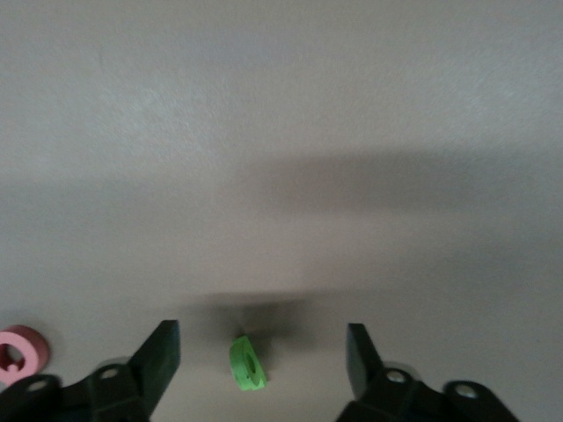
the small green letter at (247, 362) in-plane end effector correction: Left 1.0 cm, then down 2.0 cm
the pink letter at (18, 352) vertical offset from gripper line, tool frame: Down 2.1 cm
